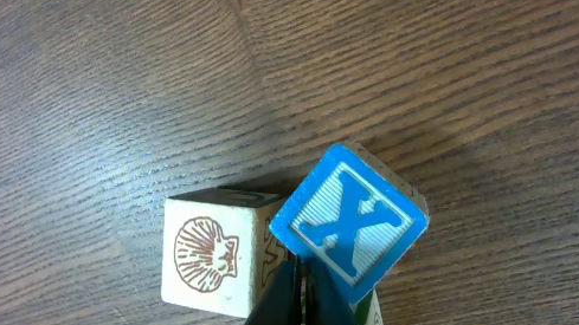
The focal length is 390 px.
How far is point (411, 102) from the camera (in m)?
0.12
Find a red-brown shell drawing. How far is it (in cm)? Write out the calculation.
Pixel: (205, 249)
Endpoints: (207, 218), (207, 292)
Span in the image = 292 − 218 = 74 px
Physical span ≈ 2.1 cm
Depth = focal length × physical span ÷ span in the image = 390 × 2.1 ÷ 74 = 11.1 cm
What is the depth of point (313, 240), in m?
0.10
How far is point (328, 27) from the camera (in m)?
0.13
